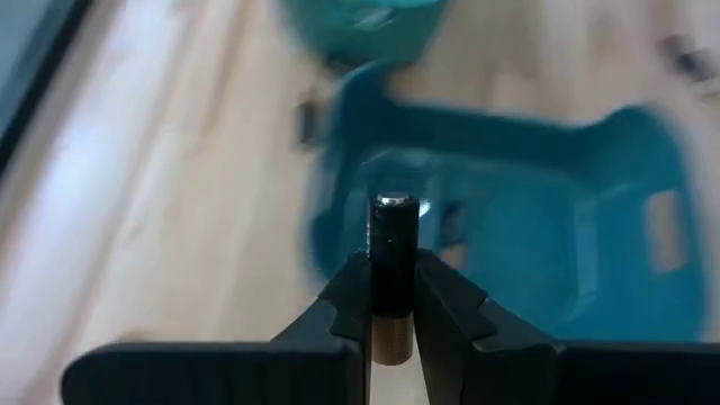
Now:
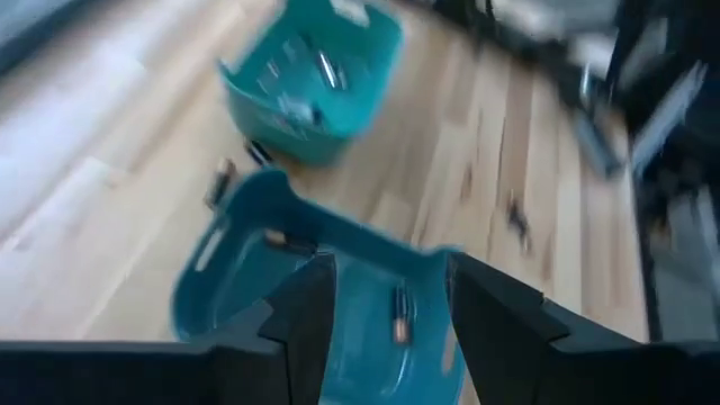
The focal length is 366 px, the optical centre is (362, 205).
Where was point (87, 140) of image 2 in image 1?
[153, 111]
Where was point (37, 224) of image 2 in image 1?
[139, 212]
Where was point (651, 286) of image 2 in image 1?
out of view
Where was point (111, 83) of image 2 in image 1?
[155, 42]
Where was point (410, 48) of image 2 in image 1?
out of view
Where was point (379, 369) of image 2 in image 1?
[557, 283]
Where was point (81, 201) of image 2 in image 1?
[171, 177]
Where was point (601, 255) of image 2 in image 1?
out of view
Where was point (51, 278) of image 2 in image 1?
[171, 263]
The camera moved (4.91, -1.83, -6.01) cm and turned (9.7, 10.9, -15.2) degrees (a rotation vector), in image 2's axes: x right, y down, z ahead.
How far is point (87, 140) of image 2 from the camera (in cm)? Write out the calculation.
Same point in image 1: (153, 111)
Lens distortion: small
With the camera's turn undone = (153, 111) rotated by (-9.7, -10.9, 15.2) degrees = (90, 102)
Disparity in y = 102 - 140 = -38 px
Pixels from centre = 102 - 205 = -103 px
Depth = (focal length × move down - pixels from centre × move ahead) / disparity = (366 × (-1.83) - (-103) × (-6.01)) / (-38) = (-669.78 - 619.03) / (-38) = -1288.81 / (-38) = 33.9 cm
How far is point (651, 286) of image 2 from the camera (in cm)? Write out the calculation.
Same point in image 1: out of view, so can't triangulate
Depth ≈ 48.0 cm
